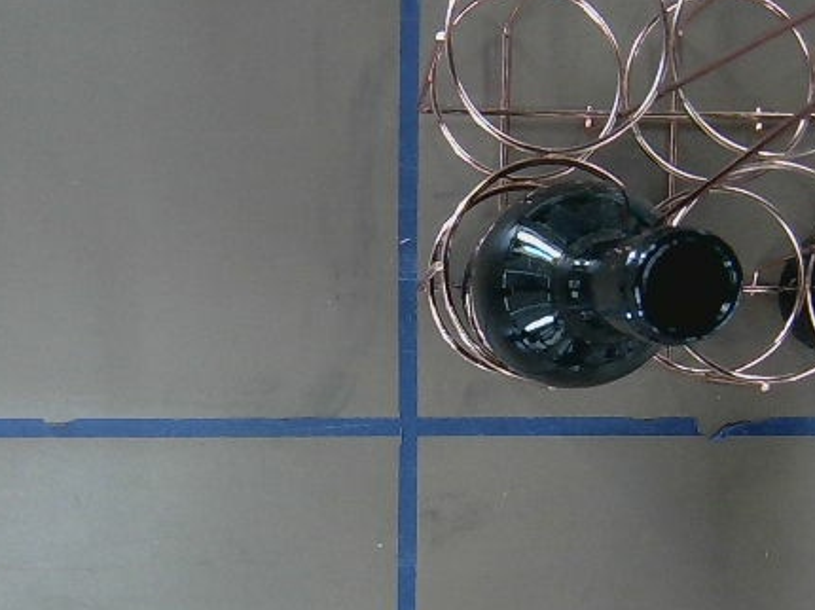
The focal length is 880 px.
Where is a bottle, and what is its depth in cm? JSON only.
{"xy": [580, 285], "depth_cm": 26.1}
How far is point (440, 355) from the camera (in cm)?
45.9
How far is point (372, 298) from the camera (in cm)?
45.5
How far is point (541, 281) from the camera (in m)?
0.282
